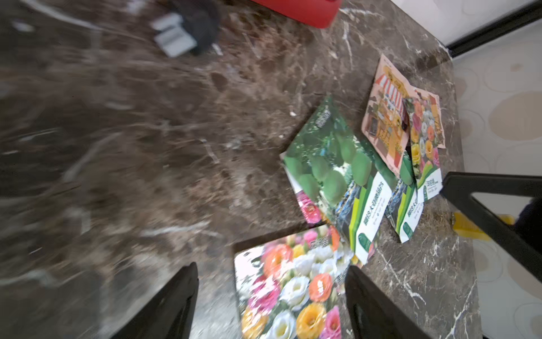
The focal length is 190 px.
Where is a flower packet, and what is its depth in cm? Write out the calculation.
Position in the image: (424, 150)
Endpoints: (418, 97), (431, 197)
Size in pixels = sqrt((431 - 418)^2 + (197 - 97)^2) = 101 px
Actual size ≈ 17.6 cm
Distance from the camera = focal length * actual size / size in pixels = 190 * 17.6 / 101 = 33.1 cm
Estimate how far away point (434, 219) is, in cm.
37.4
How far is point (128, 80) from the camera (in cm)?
14.0
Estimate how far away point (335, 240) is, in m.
0.230
